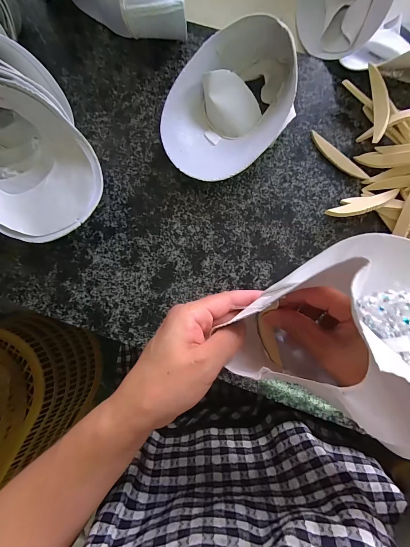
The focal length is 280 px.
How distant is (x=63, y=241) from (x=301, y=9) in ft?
1.322

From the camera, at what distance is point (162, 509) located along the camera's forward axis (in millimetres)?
240

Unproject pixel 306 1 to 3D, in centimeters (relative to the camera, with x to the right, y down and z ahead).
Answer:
(12.5, -33.3, 34.2)

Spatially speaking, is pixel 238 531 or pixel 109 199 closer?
pixel 238 531

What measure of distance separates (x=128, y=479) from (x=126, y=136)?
359 mm

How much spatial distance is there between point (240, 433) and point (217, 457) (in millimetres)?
41

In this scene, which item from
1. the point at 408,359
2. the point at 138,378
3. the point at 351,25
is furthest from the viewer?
the point at 351,25

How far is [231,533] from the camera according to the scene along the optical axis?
0.204m

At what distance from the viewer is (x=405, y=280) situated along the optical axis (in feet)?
0.535

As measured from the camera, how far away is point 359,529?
195 millimetres

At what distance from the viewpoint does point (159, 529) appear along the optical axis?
0.210m

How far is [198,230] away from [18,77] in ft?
0.704

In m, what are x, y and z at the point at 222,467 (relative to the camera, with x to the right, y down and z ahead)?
(0.018, 0.198, 0.285)

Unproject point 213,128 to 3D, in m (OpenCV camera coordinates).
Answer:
(0.009, -0.159, 0.308)

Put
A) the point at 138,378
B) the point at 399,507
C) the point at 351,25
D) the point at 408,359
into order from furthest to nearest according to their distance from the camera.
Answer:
the point at 351,25 > the point at 399,507 > the point at 138,378 > the point at 408,359

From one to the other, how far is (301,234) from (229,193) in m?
0.093

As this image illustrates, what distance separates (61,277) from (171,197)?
15.5 cm

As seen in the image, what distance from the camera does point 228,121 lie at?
0.983ft

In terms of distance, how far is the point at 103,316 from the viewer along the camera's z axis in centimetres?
31.2

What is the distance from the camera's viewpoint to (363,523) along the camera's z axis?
0.657ft

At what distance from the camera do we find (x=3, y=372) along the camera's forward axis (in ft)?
2.317

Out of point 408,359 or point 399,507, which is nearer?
point 408,359

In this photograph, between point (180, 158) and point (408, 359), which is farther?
point (180, 158)
